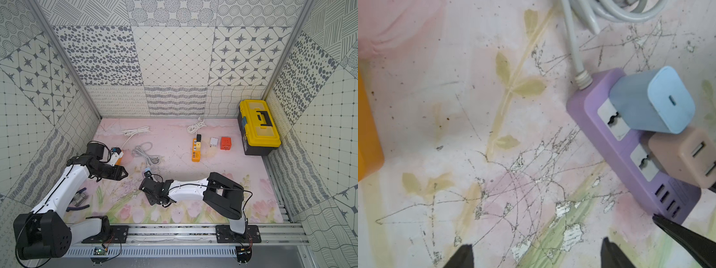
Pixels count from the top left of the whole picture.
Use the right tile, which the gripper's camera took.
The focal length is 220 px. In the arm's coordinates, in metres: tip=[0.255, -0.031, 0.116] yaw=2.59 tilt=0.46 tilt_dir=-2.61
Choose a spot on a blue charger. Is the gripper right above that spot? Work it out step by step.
Blue charger: pixel (652, 103)
Where the gripper would land: (512, 185)
Offset right in the picture ≈ 0.088 m
Offset up in the picture ≈ 0.067 m
Picture right, in the arm's axes = (cos(yaw), sin(yaw)) = (cos(2.59), sin(2.59)) = (-0.852, 0.524)
Picture up, in the arm's axes = (-sin(yaw), cos(yaw)) = (-0.524, -0.852)
Move = offset right × picture right + offset up × picture up = 0.088 × (-0.852, 0.524) + 0.067 × (-0.524, -0.852) = (-0.110, -0.011) m
New position = tip + move = (0.255, -0.031) + (-0.110, -0.011) = (0.145, -0.042) m
Distance to move = √((-0.110)² + (-0.011)²) = 0.111 m
Lined up (within 0.02 m)? 0.111 ≥ 0.02, so no
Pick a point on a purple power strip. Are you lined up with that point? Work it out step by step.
Purple power strip: pixel (644, 188)
Where the gripper would land: (512, 185)
Offset right in the picture ≈ 0.118 m
Offset up in the picture ≈ -0.003 m
Picture right, in the arm's axes = (cos(yaw), sin(yaw)) = (cos(2.59), sin(2.59)) = (-0.852, 0.524)
Picture up, in the arm's axes = (-sin(yaw), cos(yaw)) = (-0.524, -0.852)
Move = offset right × picture right + offset up × picture up = 0.118 × (-0.852, 0.524) + (-0.003) × (-0.524, -0.852) = (-0.099, 0.064) m
New position = tip + move = (0.255, -0.031) + (-0.099, 0.064) = (0.156, 0.033) m
Distance to move = √((-0.099)² + 0.064²) = 0.118 m
Lined up (within 0.02 m)? 0.118 ≥ 0.02, so no
